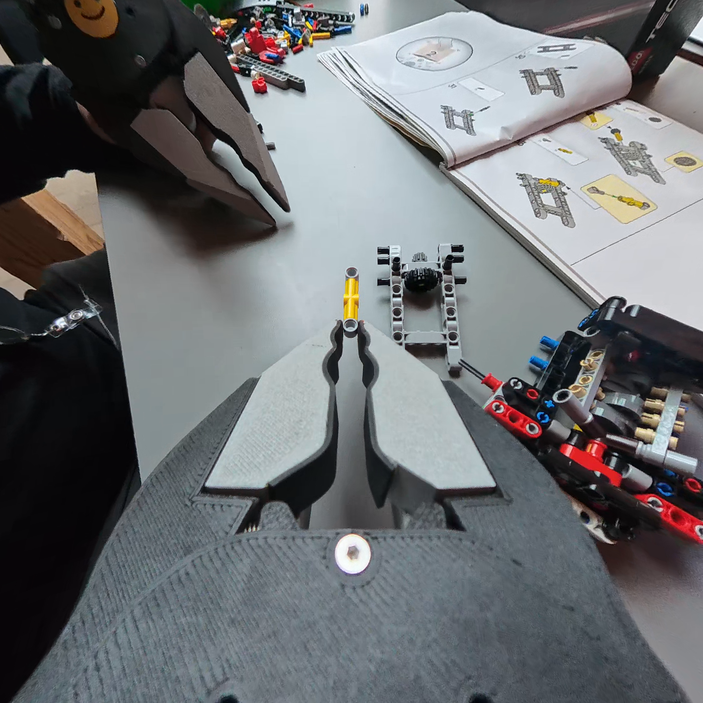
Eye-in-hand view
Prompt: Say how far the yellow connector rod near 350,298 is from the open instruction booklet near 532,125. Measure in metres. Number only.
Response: 0.246

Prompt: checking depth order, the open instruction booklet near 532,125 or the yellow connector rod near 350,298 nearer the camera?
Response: yellow connector rod

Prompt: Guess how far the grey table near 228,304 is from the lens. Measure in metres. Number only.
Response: 0.207

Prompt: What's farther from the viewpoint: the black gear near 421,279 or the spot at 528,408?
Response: black gear near 421,279

